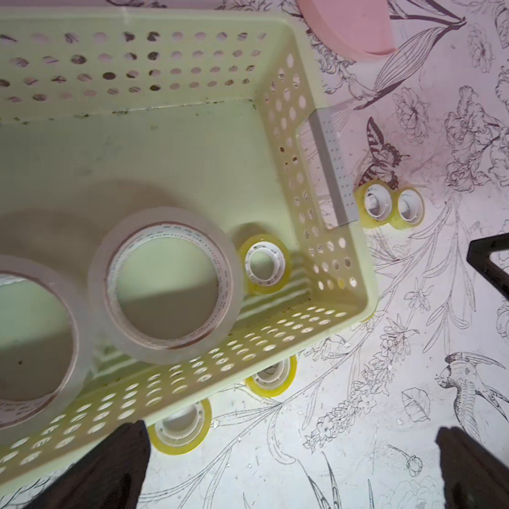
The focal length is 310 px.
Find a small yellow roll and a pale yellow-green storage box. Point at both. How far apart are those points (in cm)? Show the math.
Small yellow roll: at (262, 246), depth ≈ 27.2 cm
Pale yellow-green storage box: at (49, 122), depth ≈ 22.5 cm
Gap in the image plane ≈ 17.2 cm
Depth gap = 27.2 - 22.5 = 4.7 cm
Distance = √(gap in the image plane² + depth gap²) = √(17.2² + 4.7²) = 17.8 cm
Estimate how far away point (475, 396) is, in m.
0.376
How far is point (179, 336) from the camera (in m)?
0.247
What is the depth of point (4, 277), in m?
0.188
